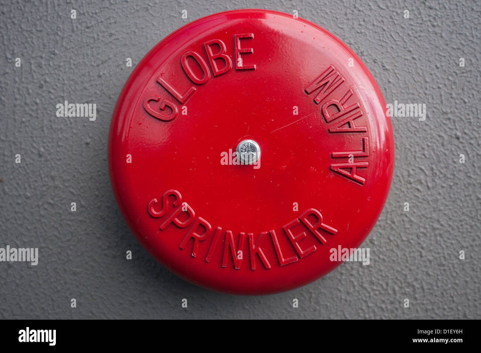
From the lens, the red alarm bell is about 0.30 m away.
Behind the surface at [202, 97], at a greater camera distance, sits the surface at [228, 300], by 0.05 m.
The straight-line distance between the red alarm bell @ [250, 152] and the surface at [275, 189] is 0.03 m.
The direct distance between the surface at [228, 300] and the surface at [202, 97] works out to 0.17 m.
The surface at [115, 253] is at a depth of 0.35 m.
